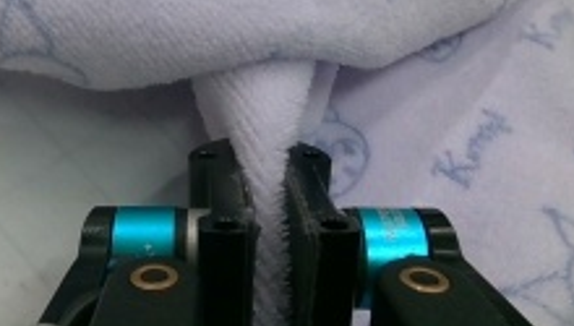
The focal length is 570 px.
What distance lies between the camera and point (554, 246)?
121 mm

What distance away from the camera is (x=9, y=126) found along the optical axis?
0.11 meters

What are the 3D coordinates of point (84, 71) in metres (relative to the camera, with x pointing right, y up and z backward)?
(-0.034, 0.015, -0.091)

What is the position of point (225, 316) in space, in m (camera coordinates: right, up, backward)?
(-0.009, -0.021, -0.079)

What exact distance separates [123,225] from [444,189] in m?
0.07

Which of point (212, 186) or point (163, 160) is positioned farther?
point (163, 160)

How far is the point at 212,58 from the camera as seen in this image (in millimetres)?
96

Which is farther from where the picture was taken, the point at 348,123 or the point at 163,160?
the point at 348,123

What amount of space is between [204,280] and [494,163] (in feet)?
0.27

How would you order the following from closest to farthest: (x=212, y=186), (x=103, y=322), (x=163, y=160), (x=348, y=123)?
1. (x=103, y=322)
2. (x=212, y=186)
3. (x=163, y=160)
4. (x=348, y=123)

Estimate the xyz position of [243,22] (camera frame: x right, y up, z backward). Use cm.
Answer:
(-0.8, 2.4, -9.6)

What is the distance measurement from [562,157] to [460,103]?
25 millimetres

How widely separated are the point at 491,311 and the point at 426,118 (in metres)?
0.07

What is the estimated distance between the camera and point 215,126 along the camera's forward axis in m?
0.10

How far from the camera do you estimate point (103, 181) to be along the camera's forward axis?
0.11 meters

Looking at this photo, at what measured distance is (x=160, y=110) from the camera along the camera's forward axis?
4.31 inches

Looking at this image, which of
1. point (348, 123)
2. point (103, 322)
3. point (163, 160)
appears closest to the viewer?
point (103, 322)

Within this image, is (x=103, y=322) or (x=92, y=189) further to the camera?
(x=92, y=189)

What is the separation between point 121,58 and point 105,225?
0.03 metres

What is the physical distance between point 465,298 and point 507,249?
51mm

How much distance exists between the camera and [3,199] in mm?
104

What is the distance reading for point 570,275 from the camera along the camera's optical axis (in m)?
0.12

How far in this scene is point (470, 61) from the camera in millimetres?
158
